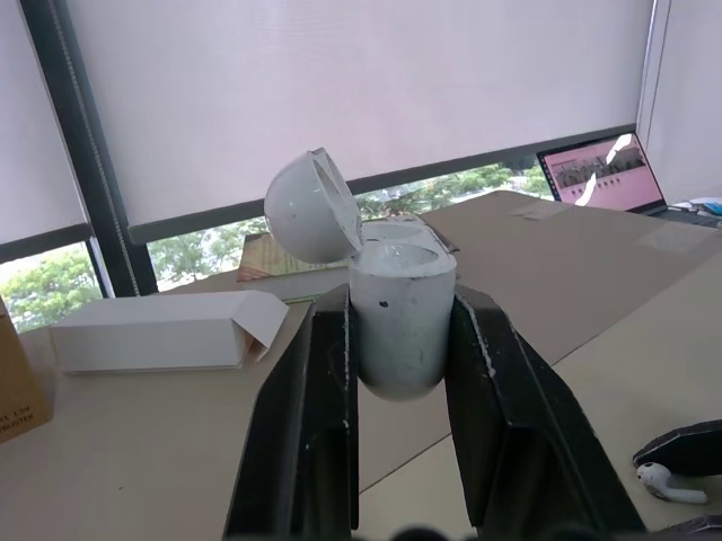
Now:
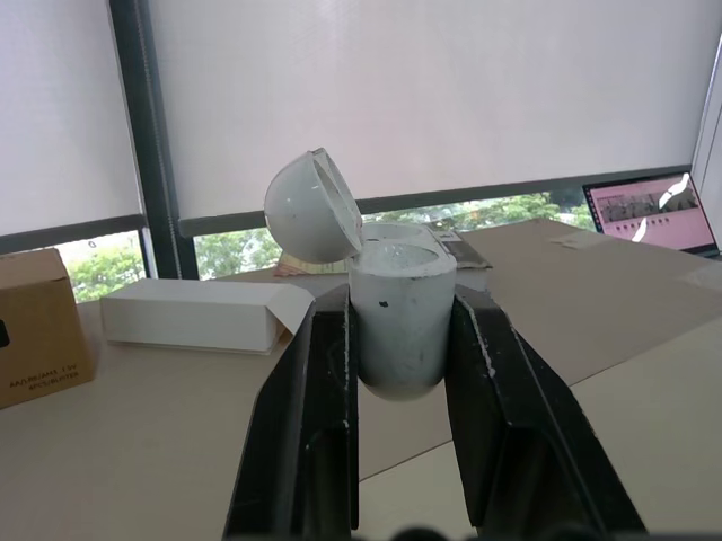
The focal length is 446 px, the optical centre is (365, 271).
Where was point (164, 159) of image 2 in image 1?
[103, 163]
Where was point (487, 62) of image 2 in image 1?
[434, 34]
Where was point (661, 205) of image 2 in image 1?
[608, 164]
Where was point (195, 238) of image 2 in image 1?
[148, 244]
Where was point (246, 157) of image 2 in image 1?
[193, 153]
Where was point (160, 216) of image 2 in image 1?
[107, 225]
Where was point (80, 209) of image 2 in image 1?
[15, 224]
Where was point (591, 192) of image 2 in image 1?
[545, 159]
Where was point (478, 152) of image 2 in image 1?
[433, 128]
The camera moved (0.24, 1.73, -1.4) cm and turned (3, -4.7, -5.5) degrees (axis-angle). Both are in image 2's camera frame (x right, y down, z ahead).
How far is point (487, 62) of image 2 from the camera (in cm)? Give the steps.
Same point in image 1: (434, 34)
Lens distortion: small
Without the rotation = (434, 34) rotated by (-3, 4.7, 5.5) degrees = (491, 68)
Shift in y = 68 - 62 = 6 px, too small to triangulate
Depth ≈ 82.8 cm
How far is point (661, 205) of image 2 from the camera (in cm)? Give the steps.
Same point in image 1: (608, 164)
Lens distortion: small
Without the rotation = (608, 164) rotated by (-3, 4.7, 5.5) degrees = (664, 210)
Shift in y = 210 - 205 = 5 px, too small to triangulate
Depth ≈ 99.4 cm
